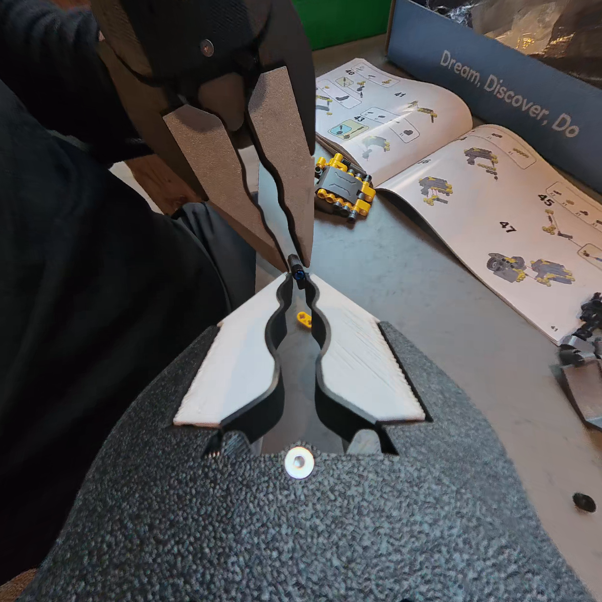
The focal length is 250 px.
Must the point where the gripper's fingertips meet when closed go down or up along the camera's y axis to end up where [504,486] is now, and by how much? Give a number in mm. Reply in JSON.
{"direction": "down", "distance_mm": 52}

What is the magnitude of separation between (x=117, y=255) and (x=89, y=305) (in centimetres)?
4.5

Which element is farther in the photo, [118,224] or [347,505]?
[118,224]

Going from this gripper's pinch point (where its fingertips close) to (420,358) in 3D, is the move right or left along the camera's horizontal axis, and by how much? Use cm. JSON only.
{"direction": "right", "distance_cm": 3.9}

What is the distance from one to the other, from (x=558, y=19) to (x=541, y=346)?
258 mm

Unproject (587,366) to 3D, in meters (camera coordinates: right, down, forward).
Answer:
(0.174, 0.040, 0.154)

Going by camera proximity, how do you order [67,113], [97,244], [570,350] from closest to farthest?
[570,350] < [97,244] < [67,113]

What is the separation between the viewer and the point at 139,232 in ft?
0.71

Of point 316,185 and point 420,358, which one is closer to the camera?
point 420,358

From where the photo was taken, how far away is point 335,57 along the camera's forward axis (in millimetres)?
332

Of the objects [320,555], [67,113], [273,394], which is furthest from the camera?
[67,113]

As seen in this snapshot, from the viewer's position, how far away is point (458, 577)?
1.51 inches

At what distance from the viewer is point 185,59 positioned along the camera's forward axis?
111 mm

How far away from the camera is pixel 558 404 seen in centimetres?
15.4

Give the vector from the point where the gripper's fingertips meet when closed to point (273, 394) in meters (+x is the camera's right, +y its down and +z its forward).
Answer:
(-0.007, 0.040, -0.083)

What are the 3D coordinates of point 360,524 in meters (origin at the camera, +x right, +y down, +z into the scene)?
(0.010, 0.038, 0.043)

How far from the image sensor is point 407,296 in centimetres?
19.2

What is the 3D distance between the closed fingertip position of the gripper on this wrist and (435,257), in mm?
122

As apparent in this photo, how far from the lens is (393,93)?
0.27m

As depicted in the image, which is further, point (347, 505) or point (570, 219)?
point (570, 219)

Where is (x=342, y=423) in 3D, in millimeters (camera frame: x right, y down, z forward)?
(12, 34, 70)

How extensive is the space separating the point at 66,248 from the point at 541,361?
317mm

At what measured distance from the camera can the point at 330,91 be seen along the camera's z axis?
0.30 m

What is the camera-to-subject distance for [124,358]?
176 millimetres

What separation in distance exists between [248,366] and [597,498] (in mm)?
202

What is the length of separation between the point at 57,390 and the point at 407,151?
323mm

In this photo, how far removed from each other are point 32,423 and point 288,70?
0.752 ft
